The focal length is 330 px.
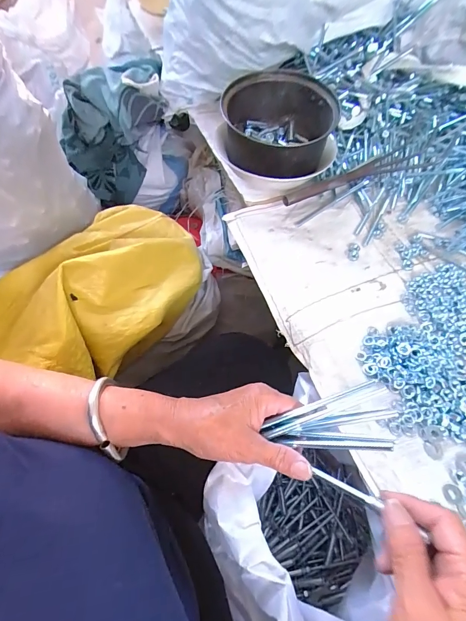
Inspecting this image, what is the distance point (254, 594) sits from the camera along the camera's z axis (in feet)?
1.27

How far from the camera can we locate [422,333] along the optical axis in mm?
410

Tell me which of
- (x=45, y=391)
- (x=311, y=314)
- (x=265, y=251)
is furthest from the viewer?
(x=265, y=251)

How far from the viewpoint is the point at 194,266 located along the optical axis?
58.1cm

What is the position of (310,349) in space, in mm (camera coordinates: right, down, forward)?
(96, 49, 410)

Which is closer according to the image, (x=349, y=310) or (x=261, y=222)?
(x=349, y=310)

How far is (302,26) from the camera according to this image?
600 mm

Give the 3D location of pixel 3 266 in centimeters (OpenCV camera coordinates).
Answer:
(-39.0, -7.4, 56.3)

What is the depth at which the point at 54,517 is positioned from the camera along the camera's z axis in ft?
0.71

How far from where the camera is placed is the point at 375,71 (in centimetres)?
65.7

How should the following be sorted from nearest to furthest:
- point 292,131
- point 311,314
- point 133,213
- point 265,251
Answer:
1. point 311,314
2. point 265,251
3. point 292,131
4. point 133,213

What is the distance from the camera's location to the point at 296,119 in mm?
549

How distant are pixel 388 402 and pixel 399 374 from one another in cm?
3.5

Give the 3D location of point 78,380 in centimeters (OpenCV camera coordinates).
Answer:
(-14.6, 6.7, 31.3)

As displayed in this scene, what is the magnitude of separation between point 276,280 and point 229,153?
0.816 ft

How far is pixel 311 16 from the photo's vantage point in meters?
0.59

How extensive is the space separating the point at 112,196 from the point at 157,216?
20.8cm

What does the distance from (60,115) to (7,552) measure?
2.740 feet

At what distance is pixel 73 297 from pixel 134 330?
9.0 centimetres

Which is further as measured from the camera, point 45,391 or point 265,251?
point 265,251

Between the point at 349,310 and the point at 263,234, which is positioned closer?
the point at 349,310

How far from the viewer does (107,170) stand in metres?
0.75

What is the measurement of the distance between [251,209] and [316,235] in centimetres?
11.3
